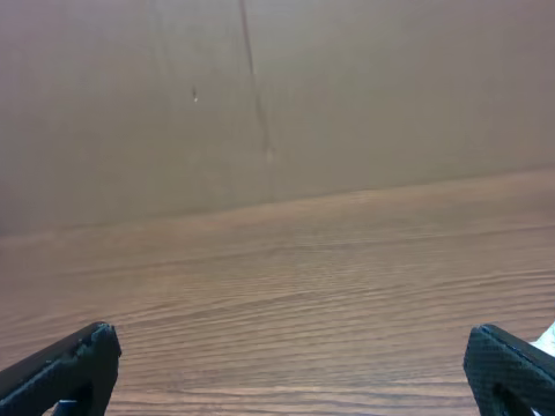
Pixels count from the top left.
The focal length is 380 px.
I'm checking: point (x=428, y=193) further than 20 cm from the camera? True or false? true
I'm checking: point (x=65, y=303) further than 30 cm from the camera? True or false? true
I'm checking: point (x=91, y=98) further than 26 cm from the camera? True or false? true
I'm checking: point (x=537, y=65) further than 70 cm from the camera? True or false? false
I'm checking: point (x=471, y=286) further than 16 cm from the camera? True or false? true
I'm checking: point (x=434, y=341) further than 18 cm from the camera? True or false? true
